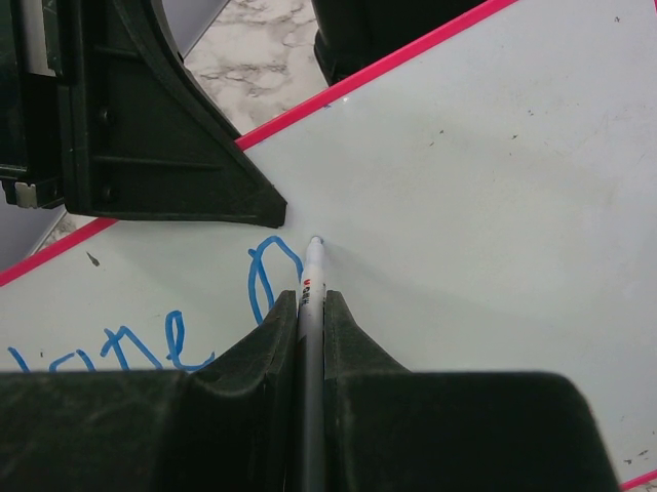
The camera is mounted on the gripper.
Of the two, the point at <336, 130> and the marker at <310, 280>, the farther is the point at <336, 130>.
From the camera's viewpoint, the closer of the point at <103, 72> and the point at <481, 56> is the point at <103, 72>.
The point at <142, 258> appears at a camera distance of 19.2cm.
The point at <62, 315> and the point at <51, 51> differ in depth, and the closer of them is the point at <51, 51>.
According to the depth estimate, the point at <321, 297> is 13.5cm from the camera.
